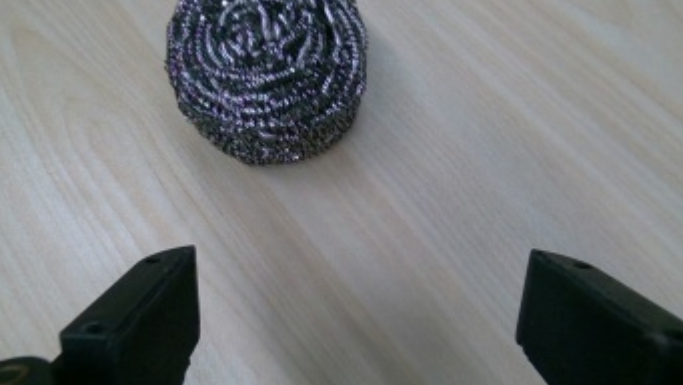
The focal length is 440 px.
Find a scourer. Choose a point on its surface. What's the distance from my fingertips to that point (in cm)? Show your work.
Where the fingertips would meet: at (350, 263), depth ≈ 11.2 cm
Scourer: at (267, 75), depth ≈ 11.3 cm
Forward = object depth - fingertip depth = 11.3 - 11.2 = 0.1 cm
Right of the fingertips ≈ -2.1 cm
Down from the fingertips ≈ -4.9 cm
Total distance = √(forward² + right² + down²) = √(0.1² + (-2.1)² + (-4.9)²) = 5.3 cm
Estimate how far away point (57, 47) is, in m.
0.162
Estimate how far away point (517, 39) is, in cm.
14.9
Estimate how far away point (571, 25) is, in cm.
14.8
